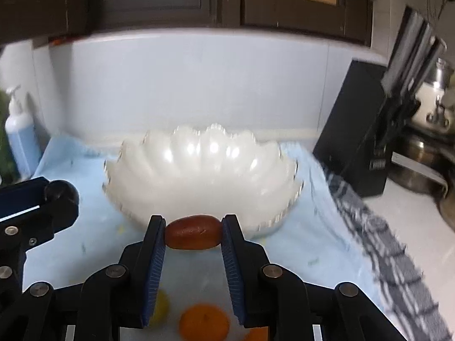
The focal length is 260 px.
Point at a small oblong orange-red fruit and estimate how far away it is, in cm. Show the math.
Location: (200, 231)
Edge pixels: (193, 215), (193, 249)
Span in pixels = 249 - 215 = 34 px
Actual span ≈ 1.6 cm
Distance = focal length × actual span / span in pixels = 260 × 1.6 / 34 = 12.2 cm
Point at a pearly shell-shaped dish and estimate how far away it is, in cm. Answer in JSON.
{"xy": [181, 173], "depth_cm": 45.2}
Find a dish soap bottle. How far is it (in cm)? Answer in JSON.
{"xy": [20, 130], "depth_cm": 39.4}
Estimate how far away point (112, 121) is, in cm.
48.1
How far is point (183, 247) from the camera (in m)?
0.12
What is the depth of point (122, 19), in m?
0.51
